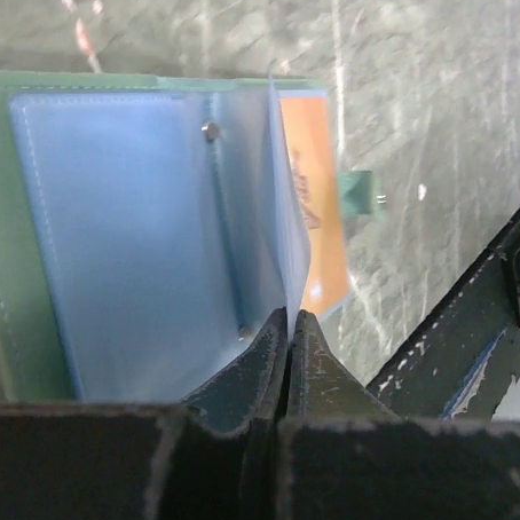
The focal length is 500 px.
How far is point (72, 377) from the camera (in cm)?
14.2
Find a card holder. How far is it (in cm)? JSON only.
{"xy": [155, 198], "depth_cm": 15.8}
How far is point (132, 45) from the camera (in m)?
0.16
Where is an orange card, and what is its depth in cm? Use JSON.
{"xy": [302, 109], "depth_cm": 20.2}
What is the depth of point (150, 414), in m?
0.03
